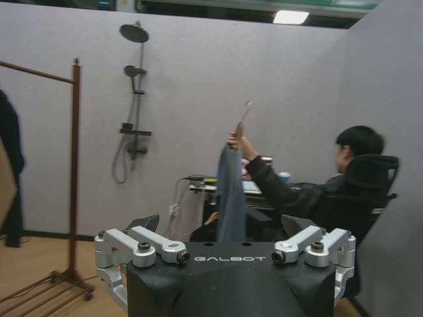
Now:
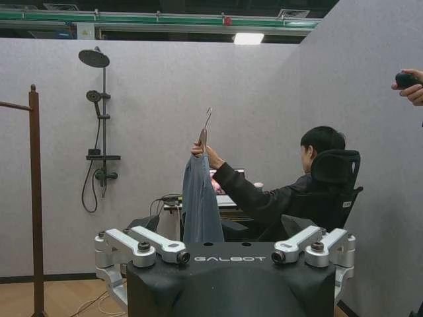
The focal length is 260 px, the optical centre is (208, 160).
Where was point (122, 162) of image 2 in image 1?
[153, 138]
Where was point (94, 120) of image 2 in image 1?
[129, 95]
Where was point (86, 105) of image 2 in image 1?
[123, 79]
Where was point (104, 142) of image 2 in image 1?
[137, 118]
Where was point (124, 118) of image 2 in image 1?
[158, 95]
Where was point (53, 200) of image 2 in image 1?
[86, 168]
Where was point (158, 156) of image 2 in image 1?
[188, 136]
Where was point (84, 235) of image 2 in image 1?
[113, 203]
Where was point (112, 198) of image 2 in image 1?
[140, 172]
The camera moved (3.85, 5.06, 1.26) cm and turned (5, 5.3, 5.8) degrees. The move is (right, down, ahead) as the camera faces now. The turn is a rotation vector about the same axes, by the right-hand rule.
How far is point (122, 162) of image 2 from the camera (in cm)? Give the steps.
Same point in image 1: (153, 138)
Lens distortion: small
Without the rotation = (153, 138) rotated by (-5, -5.3, -5.8) degrees = (127, 167)
Parallax in x = 127 − 122 = 5 px, too small to triangulate
Depth ≈ 231.7 cm
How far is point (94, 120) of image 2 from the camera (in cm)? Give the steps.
Same point in image 1: (129, 95)
Lens distortion: small
Without the rotation = (129, 95) rotated by (-5, -5.3, -5.8) degrees = (98, 126)
Parallax in y = 126 − 120 = 6 px, too small to triangulate
Depth ≈ 229.9 cm
